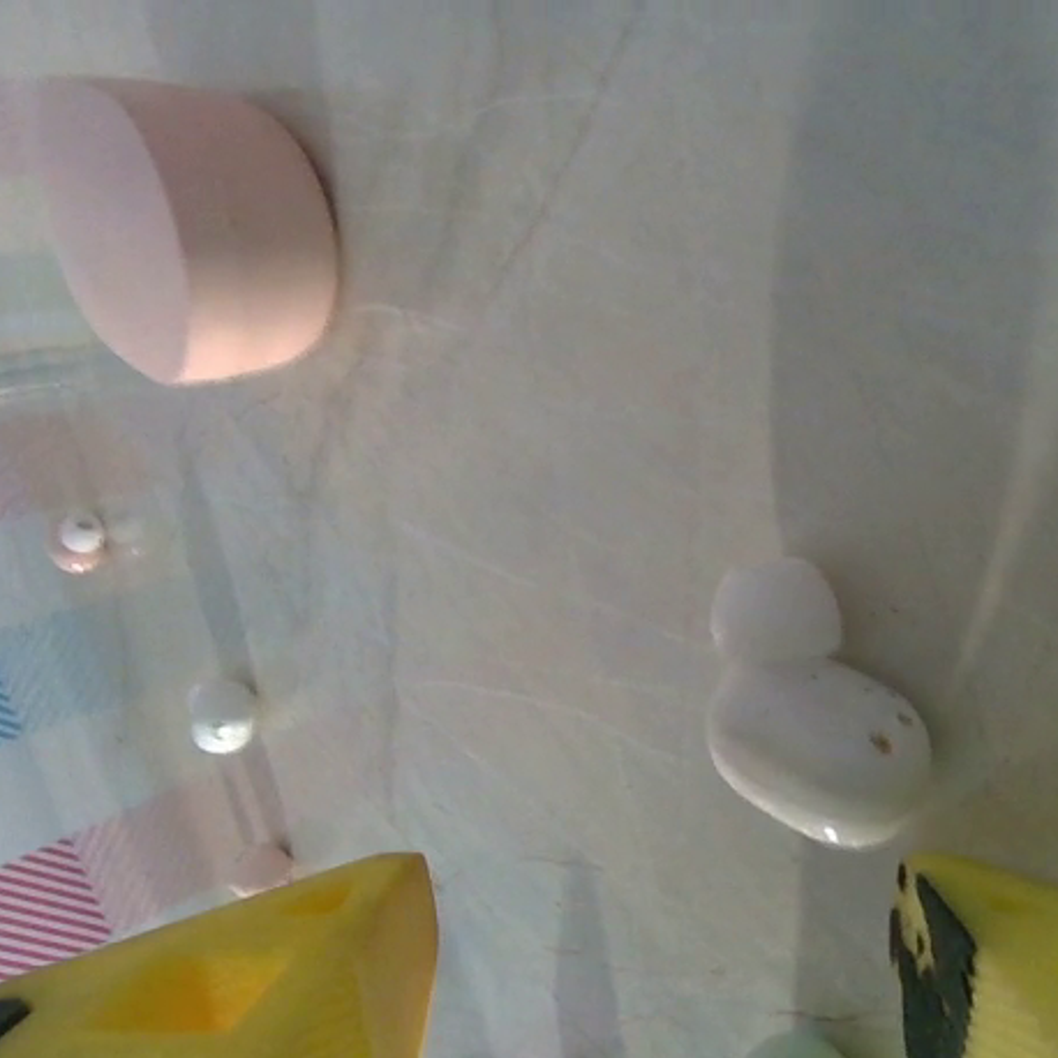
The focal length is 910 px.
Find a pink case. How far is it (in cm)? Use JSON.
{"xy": [188, 213], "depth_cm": 11.5}
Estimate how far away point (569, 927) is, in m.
0.15
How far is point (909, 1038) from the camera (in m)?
0.09
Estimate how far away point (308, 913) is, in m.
0.08
